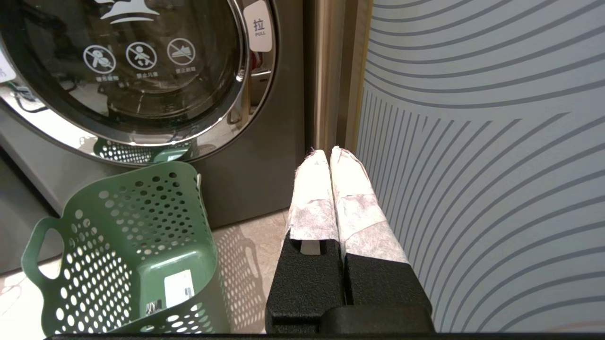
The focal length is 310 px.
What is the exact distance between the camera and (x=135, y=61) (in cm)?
59.7

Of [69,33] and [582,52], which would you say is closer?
[582,52]

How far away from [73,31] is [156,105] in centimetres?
18.3

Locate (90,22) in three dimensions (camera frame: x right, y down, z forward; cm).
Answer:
(-37.3, -26.1, 53.8)

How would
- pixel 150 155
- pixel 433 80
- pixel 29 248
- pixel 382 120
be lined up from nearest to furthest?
1. pixel 433 80
2. pixel 382 120
3. pixel 29 248
4. pixel 150 155

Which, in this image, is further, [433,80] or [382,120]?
[382,120]

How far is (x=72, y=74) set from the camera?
579mm

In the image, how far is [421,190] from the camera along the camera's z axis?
11.98 inches

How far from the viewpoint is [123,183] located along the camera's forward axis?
71.8cm

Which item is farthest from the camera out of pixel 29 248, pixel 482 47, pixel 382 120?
pixel 29 248

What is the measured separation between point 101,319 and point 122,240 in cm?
20.6

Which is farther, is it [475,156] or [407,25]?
[407,25]

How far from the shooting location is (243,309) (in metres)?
0.77

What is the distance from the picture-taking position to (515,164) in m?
0.20

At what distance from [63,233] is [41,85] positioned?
285 mm

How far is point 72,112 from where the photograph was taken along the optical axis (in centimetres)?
61.3

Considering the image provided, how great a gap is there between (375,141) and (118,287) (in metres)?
0.72

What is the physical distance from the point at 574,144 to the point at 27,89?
77.9 centimetres

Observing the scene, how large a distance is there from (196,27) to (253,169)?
38.3 cm

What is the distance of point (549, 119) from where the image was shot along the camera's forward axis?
0.17m

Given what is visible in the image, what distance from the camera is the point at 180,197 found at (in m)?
0.80

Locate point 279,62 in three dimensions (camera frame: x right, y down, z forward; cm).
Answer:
(-5.1, -24.2, 68.4)

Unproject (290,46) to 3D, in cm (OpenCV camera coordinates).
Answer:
(-2.5, -27.4, 68.0)
